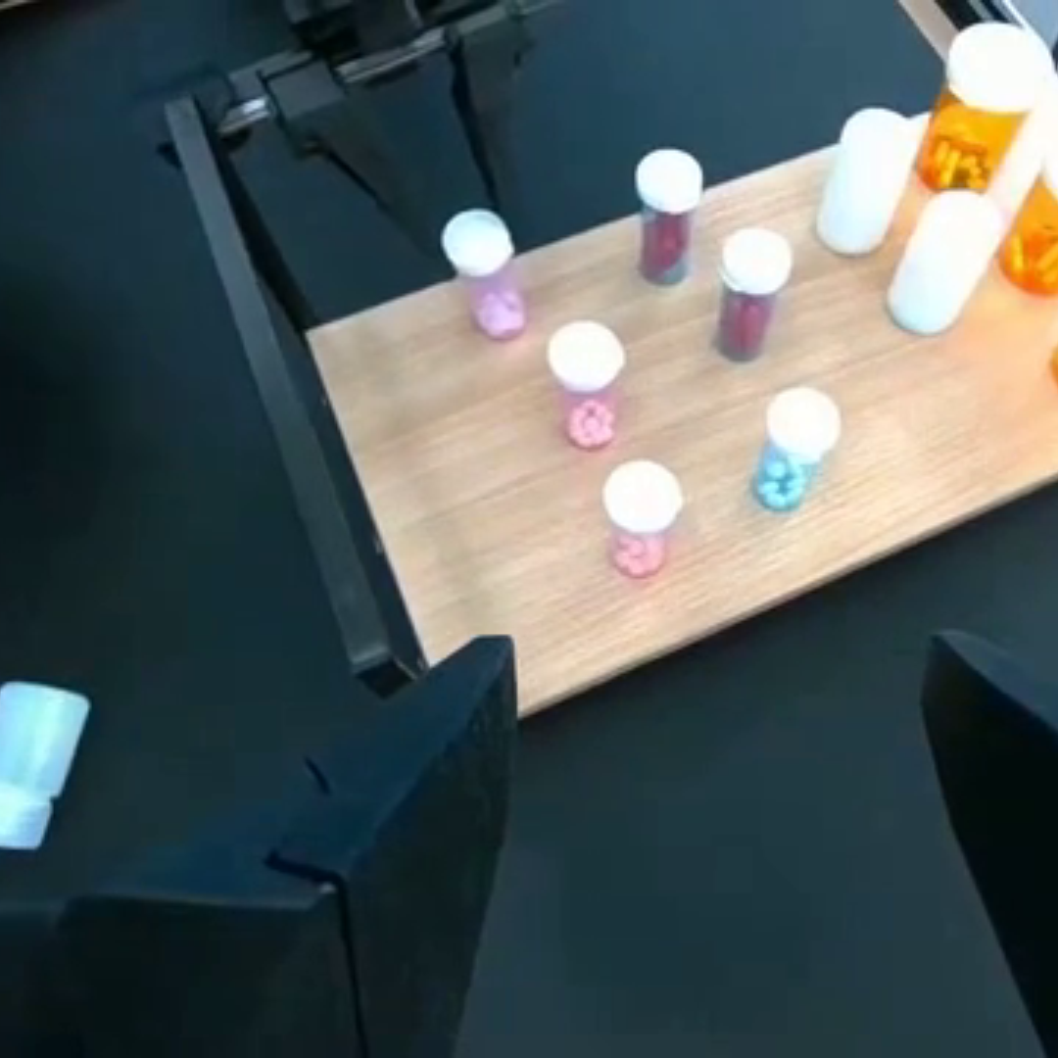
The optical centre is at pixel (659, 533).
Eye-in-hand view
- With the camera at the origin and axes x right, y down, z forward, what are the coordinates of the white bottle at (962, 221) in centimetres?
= (12.4, -12.1, 37.8)
